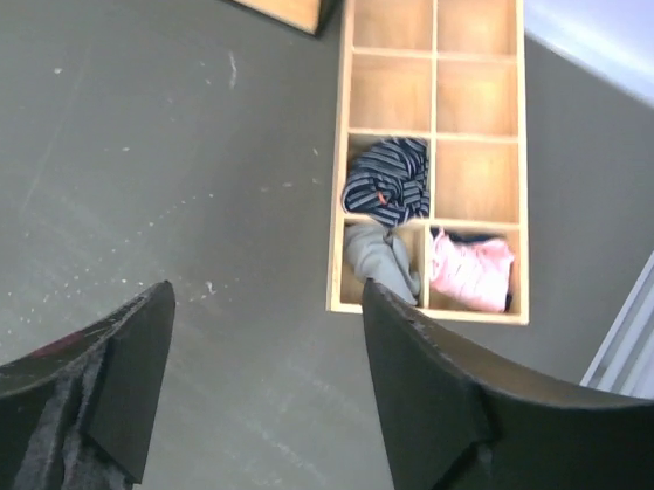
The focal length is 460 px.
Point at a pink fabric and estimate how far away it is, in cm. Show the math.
Pixel: (468, 273)
Opposite edges: (431, 266), (508, 277)
Span in the image = √((508 - 431)² + (277 - 266)²) = 78 px
Actual span ≈ 6.4 cm
Depth = focal length × actual span / span in the image = 460 × 6.4 / 78 = 37.7 cm
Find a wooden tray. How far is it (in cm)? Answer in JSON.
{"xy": [432, 62], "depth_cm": 41.0}
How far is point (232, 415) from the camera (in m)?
0.408
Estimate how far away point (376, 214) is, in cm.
37.5
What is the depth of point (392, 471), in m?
0.113
